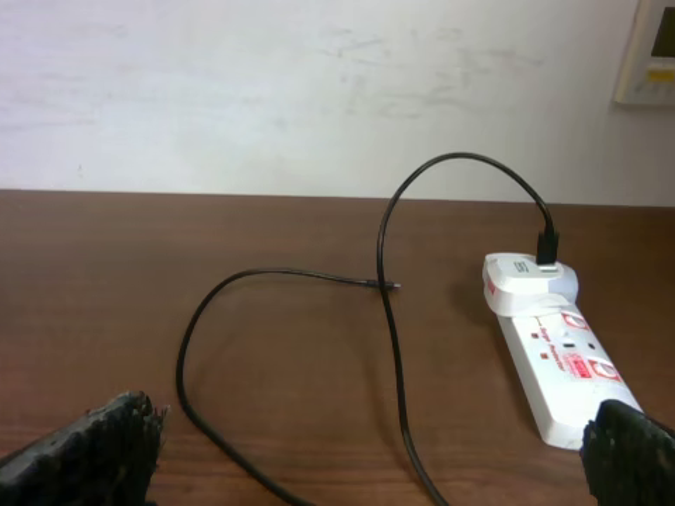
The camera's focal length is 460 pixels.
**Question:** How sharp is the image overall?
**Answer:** Slightly soft and grainy

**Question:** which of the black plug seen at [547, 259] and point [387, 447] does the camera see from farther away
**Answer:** the black plug seen at [547, 259]

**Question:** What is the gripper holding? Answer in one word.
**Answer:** Nothing

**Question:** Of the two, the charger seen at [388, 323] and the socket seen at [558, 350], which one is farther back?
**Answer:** the charger

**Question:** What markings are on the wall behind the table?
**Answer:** The pale wall has faint grey smudges and scuff marks.

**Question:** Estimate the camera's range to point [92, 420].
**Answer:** 8.1 centimeters

